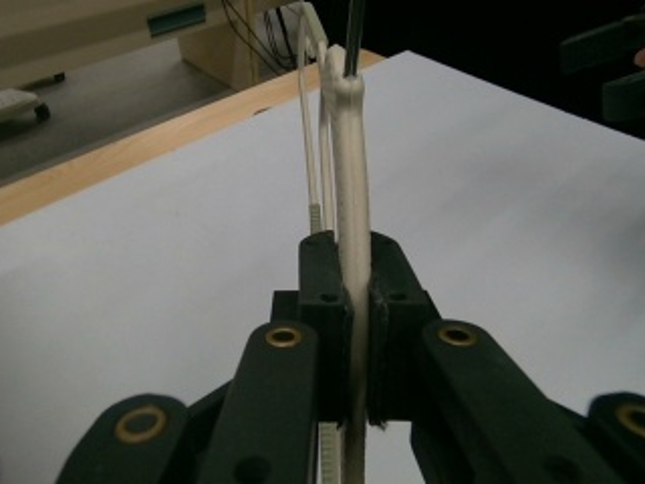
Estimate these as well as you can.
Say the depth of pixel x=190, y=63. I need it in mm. 2037
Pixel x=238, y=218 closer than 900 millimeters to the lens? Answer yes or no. Yes.
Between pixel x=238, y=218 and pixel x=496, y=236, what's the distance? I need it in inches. 9.0
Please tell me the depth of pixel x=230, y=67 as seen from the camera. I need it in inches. 71.1
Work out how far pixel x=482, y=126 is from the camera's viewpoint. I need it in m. 0.516
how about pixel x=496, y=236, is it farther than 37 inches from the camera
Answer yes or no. No.
